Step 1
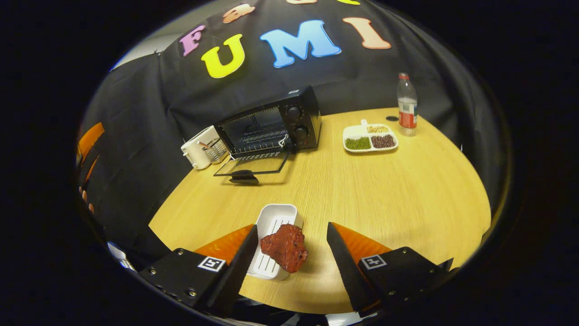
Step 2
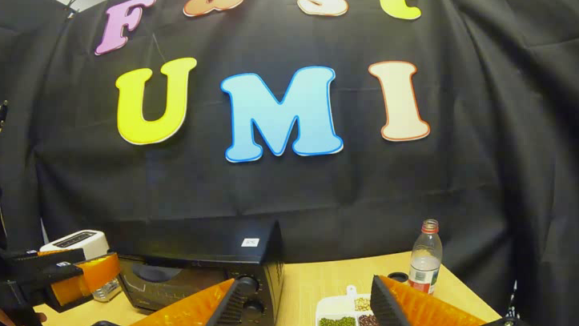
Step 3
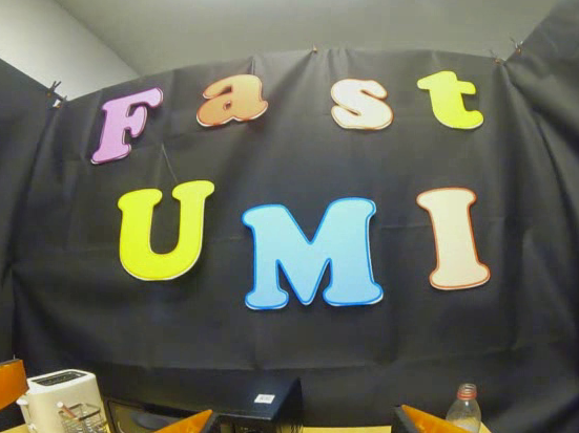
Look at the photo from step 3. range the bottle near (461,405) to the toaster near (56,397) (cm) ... 80.0
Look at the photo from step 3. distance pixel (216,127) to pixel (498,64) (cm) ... 112.3
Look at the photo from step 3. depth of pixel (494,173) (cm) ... 84.7
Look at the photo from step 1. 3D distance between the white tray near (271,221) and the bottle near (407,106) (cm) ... 44.4
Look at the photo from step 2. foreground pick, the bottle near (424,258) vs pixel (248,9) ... bottle near (424,258)
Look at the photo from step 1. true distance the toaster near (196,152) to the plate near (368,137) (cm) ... 68.9
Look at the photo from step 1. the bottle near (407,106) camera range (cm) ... 25.4
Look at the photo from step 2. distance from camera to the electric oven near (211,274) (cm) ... 37.5
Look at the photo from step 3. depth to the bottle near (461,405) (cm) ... 37.7
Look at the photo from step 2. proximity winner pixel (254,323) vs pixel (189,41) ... pixel (254,323)
